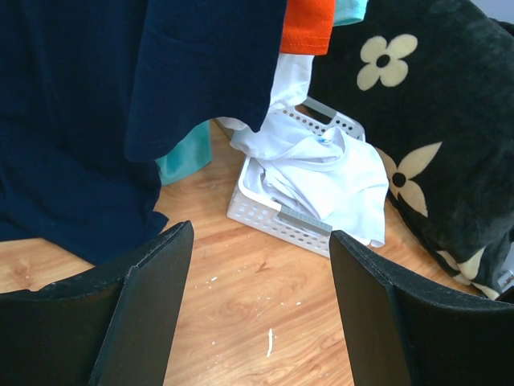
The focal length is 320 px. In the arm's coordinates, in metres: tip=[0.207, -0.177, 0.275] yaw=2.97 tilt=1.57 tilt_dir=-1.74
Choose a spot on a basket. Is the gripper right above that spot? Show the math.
Basket: at (252, 209)
Spot straight below the gripper: (166, 357)
Gap right in the image ~ 0.070 m
Gap up in the image ~ 0.185 m
Image right, in the arm's axes = (cos(yaw), sin(yaw)) = (cos(2.97), sin(2.97)) = (-0.985, 0.171)
Image up, in the arm's axes = (-sin(yaw), cos(yaw)) = (-0.171, -0.985)
Move = gap right * image right + gap up * image up = 0.070 * (-0.985, 0.171) + 0.185 * (-0.171, -0.985) = (-0.101, -0.170) m
Goal = tip + move = (0.207, -0.177) + (-0.101, -0.170) = (0.106, -0.347) m
Distance to move = sqrt((-0.101)**2 + (-0.170)**2) = 0.198 m
Lined up (within 0.02 m)? 0.198 >= 0.02, so no
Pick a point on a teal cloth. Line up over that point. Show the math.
Teal cloth: at (191, 154)
Spot straight below the gripper: (166, 357)
Gap right in the image ~ -0.026 m, ignoring height (the point only appears right of the landing spot because of the viewpoint)
Gap up in the image ~ 0.287 m
Image right, in the arm's axes = (cos(yaw), sin(yaw)) = (cos(2.97), sin(2.97)) = (-0.985, 0.171)
Image up, in the arm's axes = (-sin(yaw), cos(yaw)) = (-0.171, -0.985)
Move = gap right * image right + gap up * image up = -0.026 * (-0.985, 0.171) + 0.287 * (-0.171, -0.985) = (-0.023, -0.287) m
Goal = tip + move = (0.207, -0.177) + (-0.023, -0.287) = (0.184, -0.464) m
Distance to move = sqrt((-0.023)**2 + (-0.287)**2) = 0.288 m
Lined up before moving (within 0.02 m)? 0.288 >= 0.02, so no
